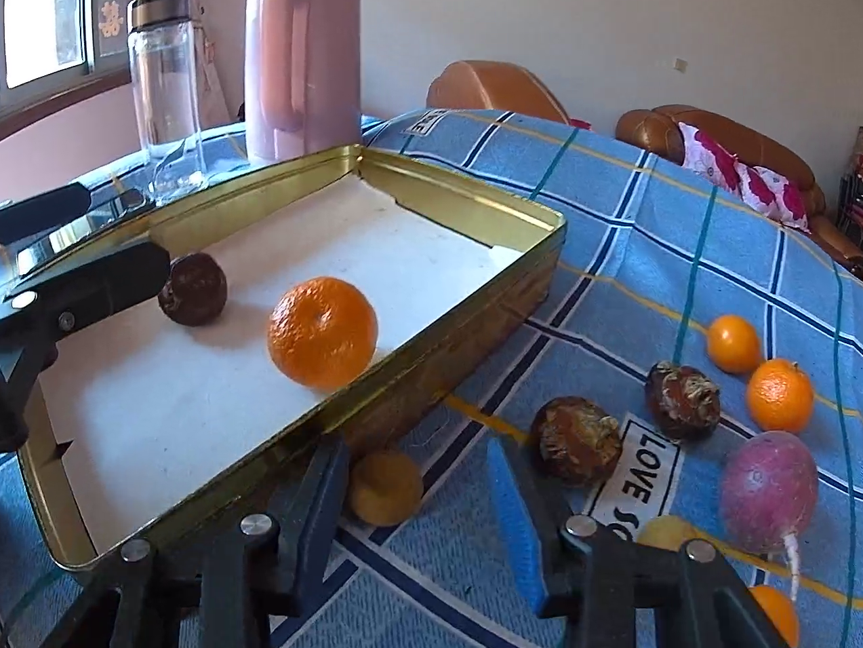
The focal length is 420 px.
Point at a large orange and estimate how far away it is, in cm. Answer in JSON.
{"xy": [323, 333], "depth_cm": 15.9}
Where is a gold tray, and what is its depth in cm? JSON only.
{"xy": [464, 201], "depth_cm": 28.3}
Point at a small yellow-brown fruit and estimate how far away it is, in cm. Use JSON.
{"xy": [385, 488], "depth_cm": 13.2}
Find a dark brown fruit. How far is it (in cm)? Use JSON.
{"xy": [192, 298], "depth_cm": 19.1}
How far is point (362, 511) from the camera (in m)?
0.132
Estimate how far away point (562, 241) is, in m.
0.224
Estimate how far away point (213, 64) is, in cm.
170.8
